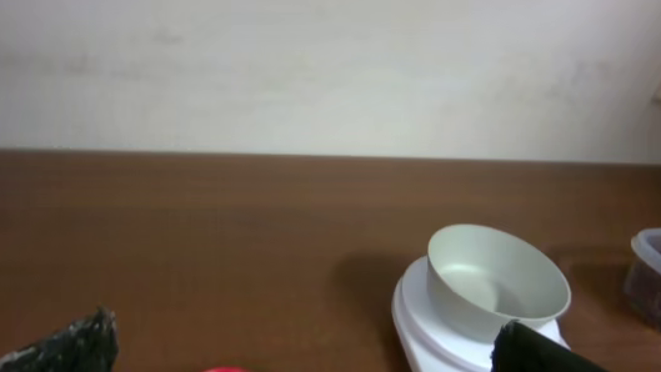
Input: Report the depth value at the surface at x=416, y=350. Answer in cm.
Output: 34.4 centimetres.
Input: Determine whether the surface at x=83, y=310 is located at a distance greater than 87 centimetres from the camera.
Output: No.
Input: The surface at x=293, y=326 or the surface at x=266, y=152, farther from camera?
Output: The surface at x=266, y=152.
